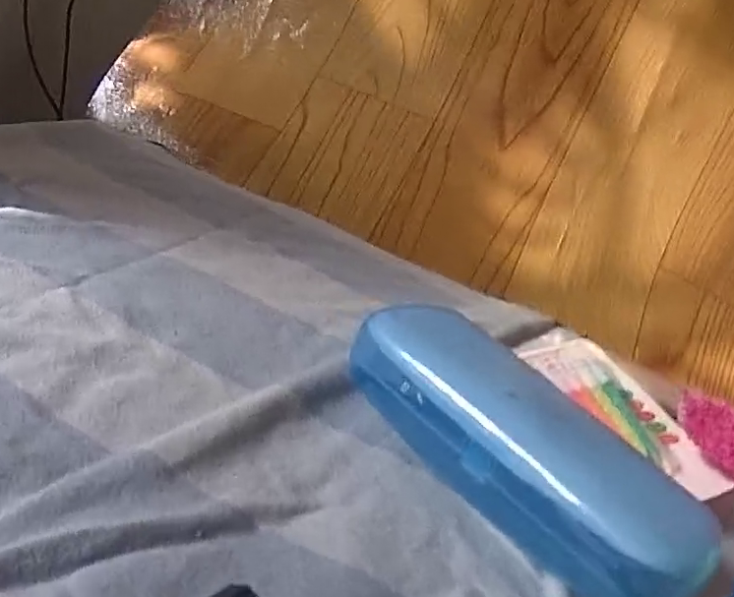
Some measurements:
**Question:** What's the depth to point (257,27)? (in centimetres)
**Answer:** Approximately 50.5 cm

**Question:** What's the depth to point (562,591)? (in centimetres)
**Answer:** Approximately 20.0 cm

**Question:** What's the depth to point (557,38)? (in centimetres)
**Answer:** Approximately 46.4 cm

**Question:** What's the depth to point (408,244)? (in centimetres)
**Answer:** Approximately 45.3 cm

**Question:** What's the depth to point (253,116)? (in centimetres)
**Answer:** Approximately 48.8 cm

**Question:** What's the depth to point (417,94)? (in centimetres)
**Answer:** Approximately 48.9 cm

